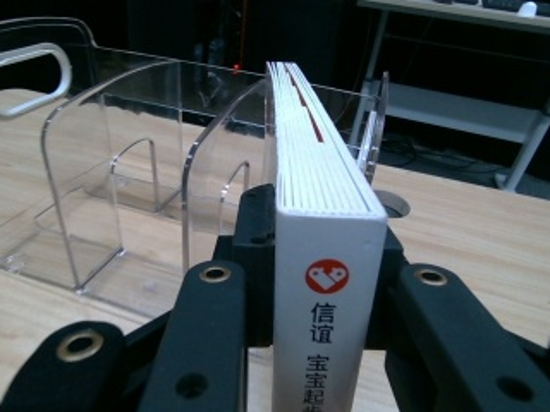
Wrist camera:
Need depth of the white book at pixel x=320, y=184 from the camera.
74 millimetres
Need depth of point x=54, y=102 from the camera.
282 millimetres
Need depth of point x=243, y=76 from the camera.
280 millimetres
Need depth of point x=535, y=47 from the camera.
1465 millimetres
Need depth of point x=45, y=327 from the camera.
228 millimetres
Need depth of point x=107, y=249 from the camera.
262 millimetres
